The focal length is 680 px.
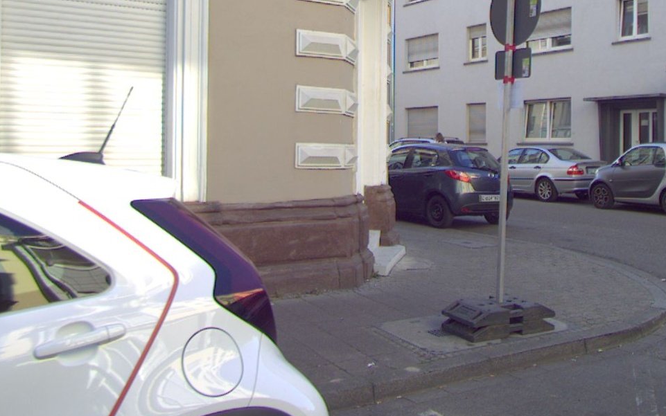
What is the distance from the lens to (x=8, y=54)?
565 cm

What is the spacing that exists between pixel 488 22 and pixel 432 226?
20.4 ft

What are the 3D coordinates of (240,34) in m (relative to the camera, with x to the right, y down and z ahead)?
(-0.87, -1.58, 6.35)

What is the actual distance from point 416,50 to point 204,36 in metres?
22.4

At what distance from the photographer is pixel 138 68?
20.3ft

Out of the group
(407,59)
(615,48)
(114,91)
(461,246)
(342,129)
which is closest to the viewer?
(114,91)

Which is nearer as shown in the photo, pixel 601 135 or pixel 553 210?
pixel 553 210

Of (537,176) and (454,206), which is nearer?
(454,206)

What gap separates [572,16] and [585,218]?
10273 mm

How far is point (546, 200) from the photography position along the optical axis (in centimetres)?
1627

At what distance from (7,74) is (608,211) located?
1156 centimetres

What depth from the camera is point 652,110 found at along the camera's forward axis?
18.4m

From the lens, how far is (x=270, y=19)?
6499 millimetres

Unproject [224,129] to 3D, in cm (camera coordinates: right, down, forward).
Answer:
(-102, -72, 638)

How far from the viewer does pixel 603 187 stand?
1586cm

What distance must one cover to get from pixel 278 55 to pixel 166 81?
111 cm

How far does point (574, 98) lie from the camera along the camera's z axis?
68.4 ft

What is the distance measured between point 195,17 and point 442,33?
21156 millimetres

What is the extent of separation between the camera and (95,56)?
596cm

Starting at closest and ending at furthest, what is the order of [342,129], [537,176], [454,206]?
[342,129], [454,206], [537,176]

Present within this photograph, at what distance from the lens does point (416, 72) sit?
27.5 meters

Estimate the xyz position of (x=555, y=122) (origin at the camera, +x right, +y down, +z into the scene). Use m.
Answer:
(7.27, -2.68, 21.94)

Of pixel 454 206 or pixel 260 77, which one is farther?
pixel 454 206
